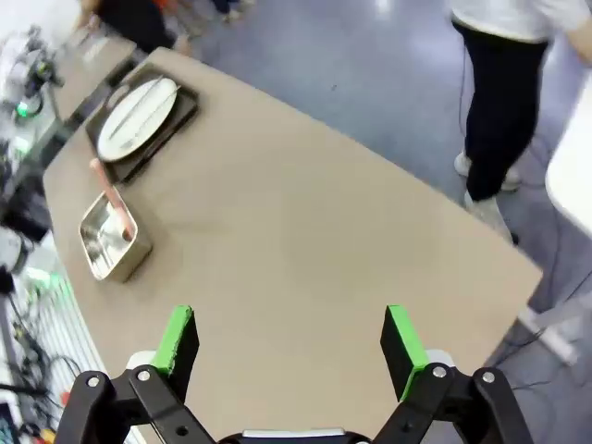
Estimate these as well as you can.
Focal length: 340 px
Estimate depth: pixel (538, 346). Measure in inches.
about 39.0 in
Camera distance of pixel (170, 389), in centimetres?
about 8.6 cm
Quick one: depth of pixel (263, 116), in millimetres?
about 620 mm
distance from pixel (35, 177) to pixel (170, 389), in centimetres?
about 219.3 cm
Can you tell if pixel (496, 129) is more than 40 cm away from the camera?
yes
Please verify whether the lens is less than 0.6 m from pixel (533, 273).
yes
